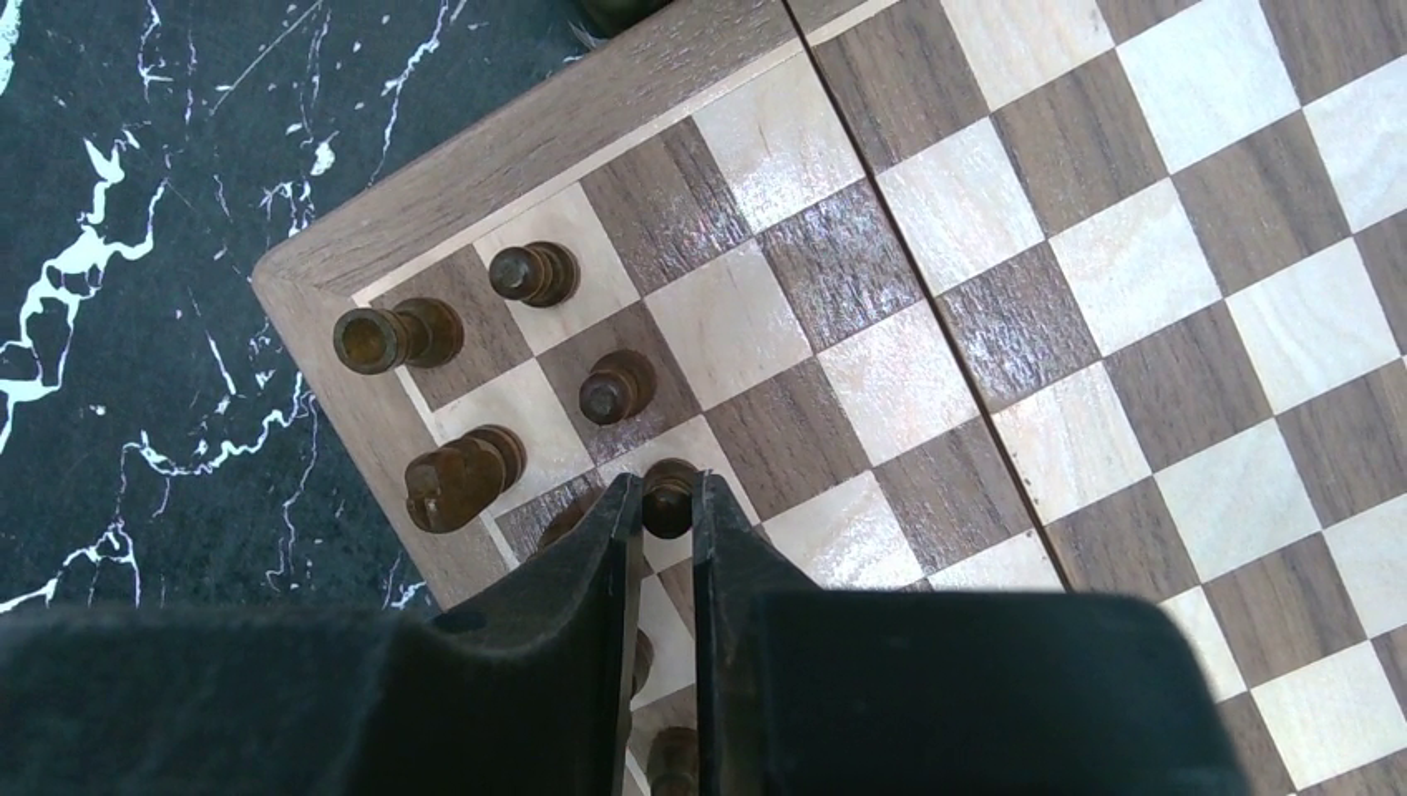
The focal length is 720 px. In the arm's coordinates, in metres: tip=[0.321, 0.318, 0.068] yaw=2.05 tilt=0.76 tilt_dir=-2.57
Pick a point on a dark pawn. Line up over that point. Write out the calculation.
Dark pawn: at (535, 274)
Where the gripper would land: (680, 465)
Offset right in the image ~ -0.025 m
Offset up in the image ~ 0.045 m
Image right, in the arm's axes = (cos(yaw), sin(yaw)) = (cos(2.05), sin(2.05)) = (-0.461, 0.887)
Image up, in the arm's axes = (-sin(yaw), cos(yaw)) = (-0.887, -0.461)
Move = offset right * image right + offset up * image up = -0.025 * (-0.461, 0.887) + 0.045 * (-0.887, -0.461) = (-0.028, -0.043) m
Goal = tip + move = (0.321, 0.318) + (-0.028, -0.043) = (0.293, 0.275) m
Length of the move = sqrt((-0.028)**2 + (-0.043)**2) = 0.051 m
Lined up before the move (within 0.02 m)? 0.051 >= 0.02, so no
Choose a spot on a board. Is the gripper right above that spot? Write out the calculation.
Board: at (989, 256)
Where the gripper would land: (680, 465)
Offset right in the image ~ 0.072 m
Offset up in the image ~ 0.049 m
Image right, in the arm's axes = (cos(yaw), sin(yaw)) = (cos(2.05), sin(2.05)) = (-0.461, 0.887)
Image up, in the arm's axes = (-sin(yaw), cos(yaw)) = (-0.887, -0.461)
Move = offset right * image right + offset up * image up = 0.072 * (-0.461, 0.887) + 0.049 * (-0.887, -0.461) = (-0.077, 0.041) m
Goal = tip + move = (0.321, 0.318) + (-0.077, 0.041) = (0.244, 0.359) m
Length of the move = sqrt((-0.077)**2 + 0.041**2) = 0.087 m
Lined up (within 0.02 m)? 0.087 >= 0.02, so no
